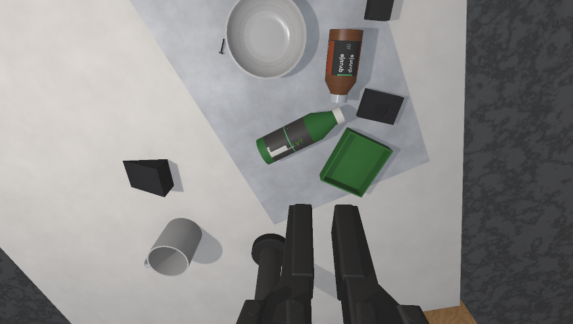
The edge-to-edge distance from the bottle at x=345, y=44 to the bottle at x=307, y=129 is 0.3 inches.
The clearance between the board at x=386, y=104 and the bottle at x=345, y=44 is 1.1 inches.
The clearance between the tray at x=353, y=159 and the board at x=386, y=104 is 1.1 inches.
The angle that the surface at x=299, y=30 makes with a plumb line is 37°.
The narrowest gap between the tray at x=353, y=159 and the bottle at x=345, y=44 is 2.1 inches.
